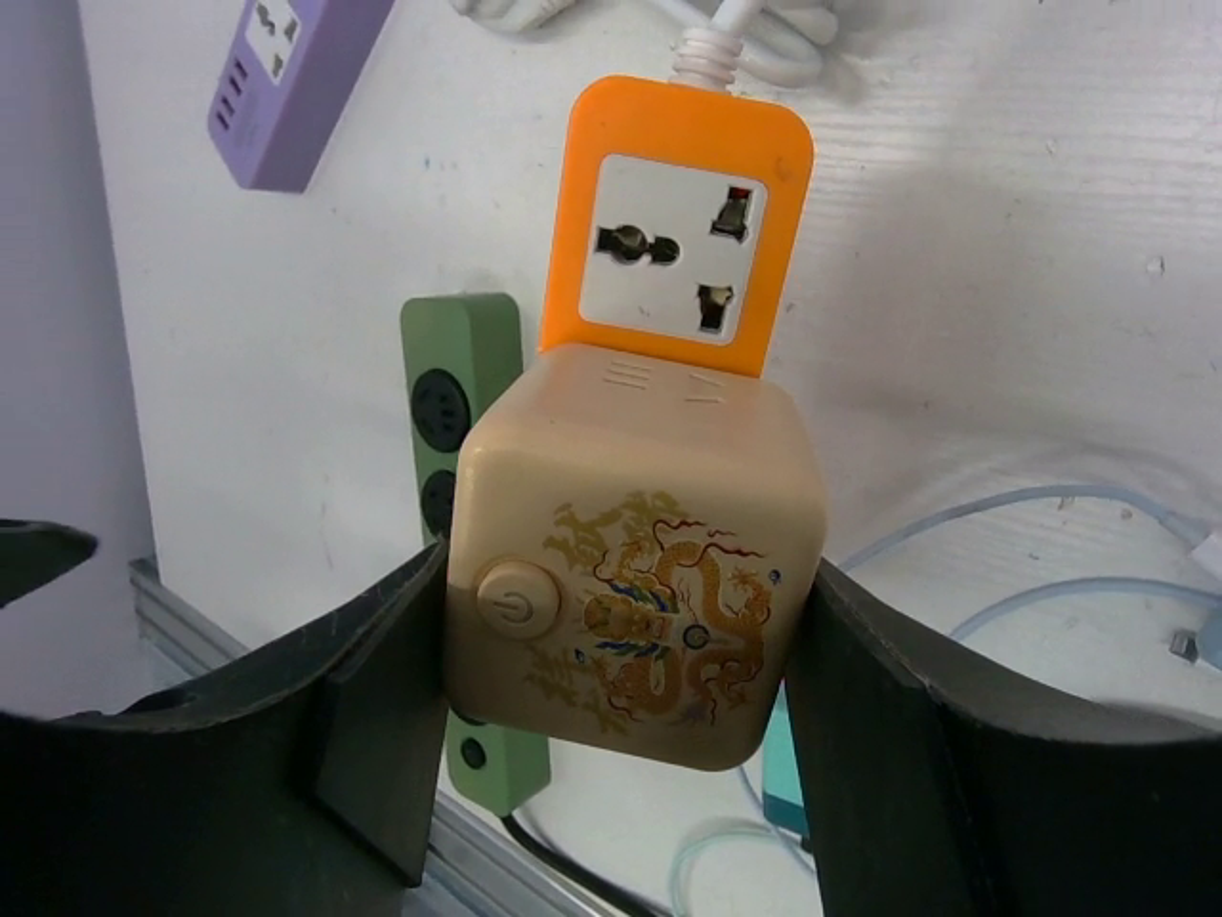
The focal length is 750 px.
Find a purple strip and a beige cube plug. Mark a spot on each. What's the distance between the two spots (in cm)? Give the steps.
Purple strip: pixel (287, 67), depth ≈ 33.4 cm
Beige cube plug: pixel (640, 574), depth ≈ 11.1 cm
Offset across the image ≈ 25.0 cm
Depth offset = 33.4 - 11.1 = 22.3 cm
Straight-line distance = √(offset across the image² + depth offset²) = √(25.0² + 22.3²) = 33.5 cm
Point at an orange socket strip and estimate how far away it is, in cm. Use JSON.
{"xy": [678, 230], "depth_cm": 14.8}
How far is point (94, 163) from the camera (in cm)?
55.4
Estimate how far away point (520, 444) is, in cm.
10.8
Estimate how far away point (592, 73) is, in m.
0.28
